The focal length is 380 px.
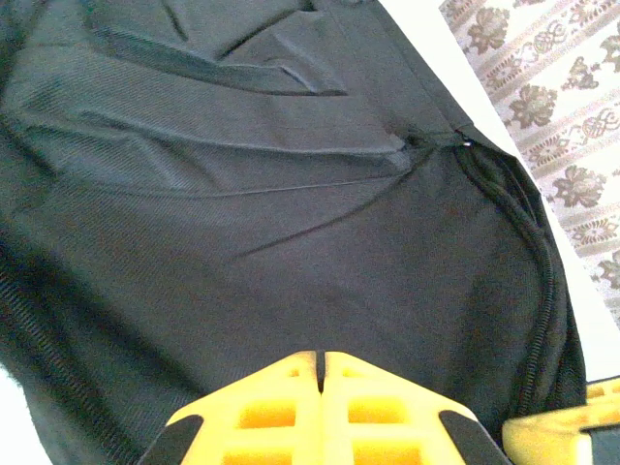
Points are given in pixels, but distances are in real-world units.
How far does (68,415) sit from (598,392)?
232 millimetres

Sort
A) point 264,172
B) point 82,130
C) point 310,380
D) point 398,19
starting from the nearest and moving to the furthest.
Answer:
point 310,380 → point 82,130 → point 264,172 → point 398,19

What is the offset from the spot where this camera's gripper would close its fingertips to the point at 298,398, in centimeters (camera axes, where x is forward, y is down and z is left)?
(-2.4, -0.4, 0.4)

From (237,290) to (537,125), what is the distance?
22.03 inches

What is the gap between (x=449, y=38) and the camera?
567 millimetres

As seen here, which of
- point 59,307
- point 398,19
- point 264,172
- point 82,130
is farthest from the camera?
point 398,19

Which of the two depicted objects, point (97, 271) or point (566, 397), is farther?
point (97, 271)

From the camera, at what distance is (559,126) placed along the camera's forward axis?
0.55 meters

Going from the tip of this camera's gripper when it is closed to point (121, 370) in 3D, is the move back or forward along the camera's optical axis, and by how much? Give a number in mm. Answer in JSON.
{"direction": "forward", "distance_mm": 90}

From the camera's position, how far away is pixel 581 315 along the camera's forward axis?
0.50 m

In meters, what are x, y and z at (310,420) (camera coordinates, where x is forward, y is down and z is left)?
(0.063, 0.031, 0.000)

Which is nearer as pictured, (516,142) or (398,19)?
(398,19)

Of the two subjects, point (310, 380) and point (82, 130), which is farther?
point (82, 130)

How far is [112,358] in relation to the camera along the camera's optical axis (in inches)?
7.29

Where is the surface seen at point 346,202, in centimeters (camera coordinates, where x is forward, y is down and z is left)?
(30.9, -2.5, -2.7)

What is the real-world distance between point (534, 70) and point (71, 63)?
59.7 centimetres

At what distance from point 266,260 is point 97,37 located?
18.2 centimetres

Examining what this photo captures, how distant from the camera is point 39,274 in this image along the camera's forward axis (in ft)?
0.61

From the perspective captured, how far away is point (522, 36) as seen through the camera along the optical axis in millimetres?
552

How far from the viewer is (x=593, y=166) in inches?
21.10

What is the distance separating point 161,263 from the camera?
214mm

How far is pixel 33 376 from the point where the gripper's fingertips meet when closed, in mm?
145

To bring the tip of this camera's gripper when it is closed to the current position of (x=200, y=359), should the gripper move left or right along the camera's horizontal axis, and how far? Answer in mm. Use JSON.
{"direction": "left", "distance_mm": 62}

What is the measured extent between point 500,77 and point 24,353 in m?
0.68

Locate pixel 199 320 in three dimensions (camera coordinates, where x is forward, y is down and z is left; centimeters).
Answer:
(21.0, 4.8, 6.4)

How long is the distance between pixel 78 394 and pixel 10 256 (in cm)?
7.5

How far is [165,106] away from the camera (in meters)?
0.24
